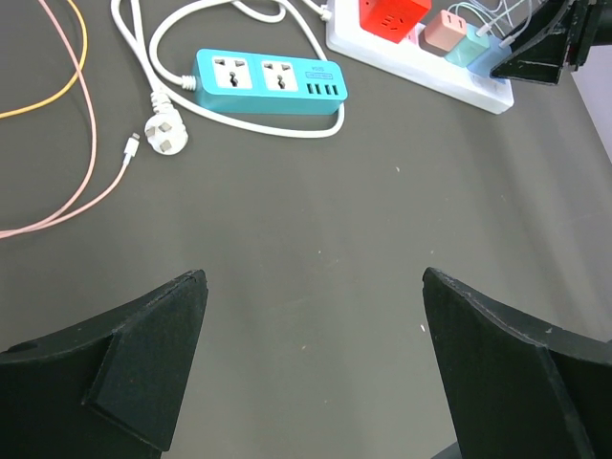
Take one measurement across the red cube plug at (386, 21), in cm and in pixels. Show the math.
Actual size: about 6.9 cm
Endpoints: (360, 21), (419, 21)
Size in pixels = 419 - 360 = 59 px
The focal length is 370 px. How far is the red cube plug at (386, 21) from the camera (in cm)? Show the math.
Depth = focal length * actual size / size in pixels = 370 * 6.9 / 59 = 43.3 cm
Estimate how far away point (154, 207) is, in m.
0.32
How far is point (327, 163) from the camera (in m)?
0.41
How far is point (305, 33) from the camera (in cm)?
44.2
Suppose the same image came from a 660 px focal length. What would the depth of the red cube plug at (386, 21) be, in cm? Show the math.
Depth = focal length * actual size / size in pixels = 660 * 6.9 / 59 = 77.2 cm
